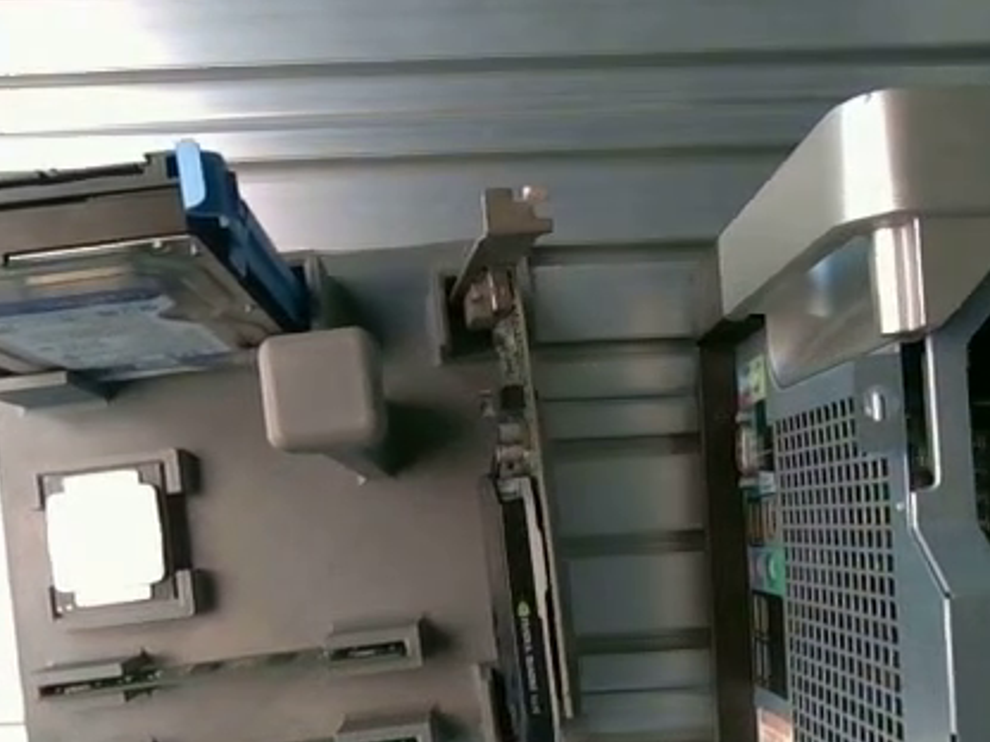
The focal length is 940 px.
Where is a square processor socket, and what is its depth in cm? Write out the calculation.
Pixel: (115, 522)
Endpoints: (110, 463), (126, 622)
Size in pixels = sqrt((126 - 110)^2 + (622 - 463)^2) = 160 px
True size: about 6.1 cm
Depth = focal length * true size / size in pixels = 940 * 6.1 / 160 = 35.8 cm
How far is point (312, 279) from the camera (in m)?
0.335
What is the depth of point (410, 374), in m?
0.373
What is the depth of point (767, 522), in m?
0.338
